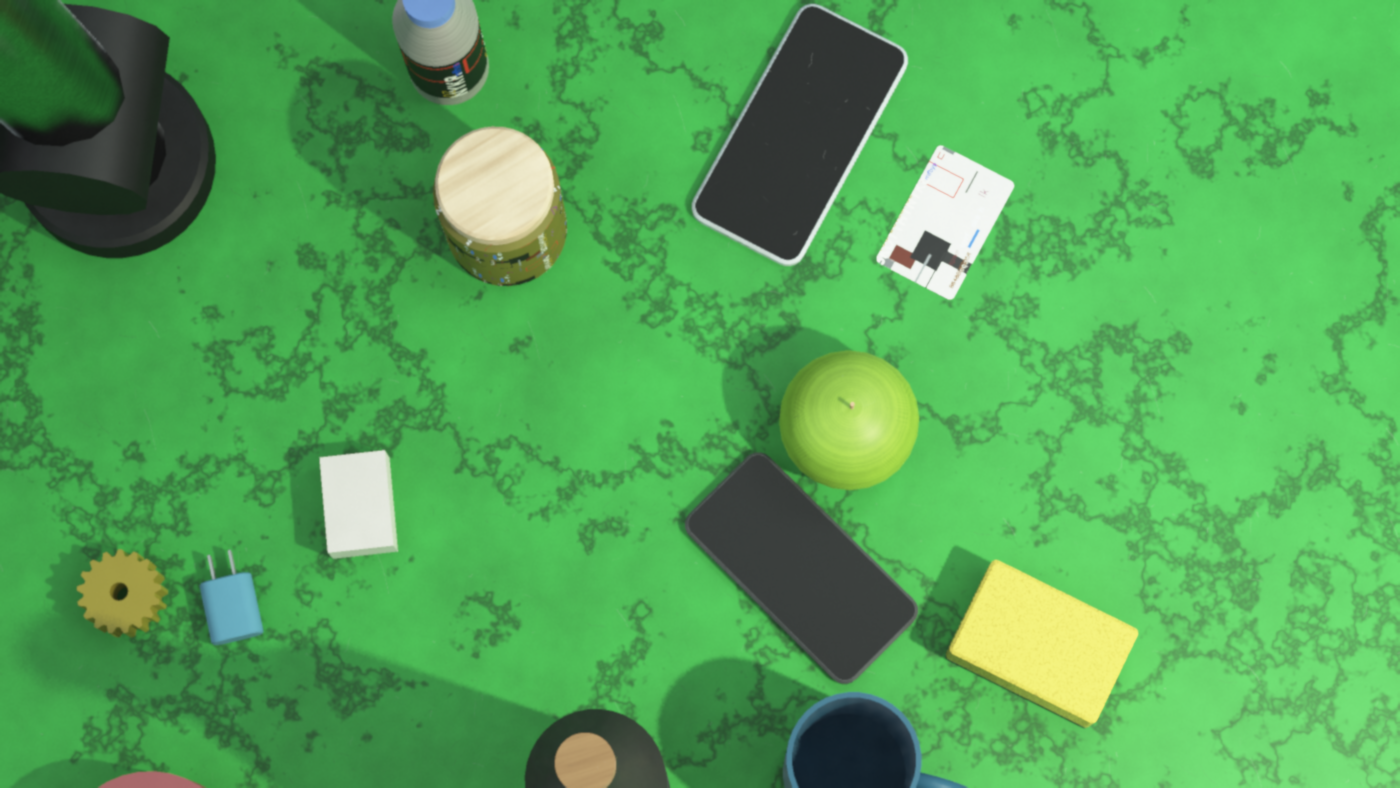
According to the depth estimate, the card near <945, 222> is 6.0 feet from the camera.
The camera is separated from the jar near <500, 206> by 5.6 feet.
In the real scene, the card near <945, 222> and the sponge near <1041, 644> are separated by 0.9 feet, point to point.
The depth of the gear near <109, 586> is 5.8 feet.
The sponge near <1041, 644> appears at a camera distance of 5.7 feet.
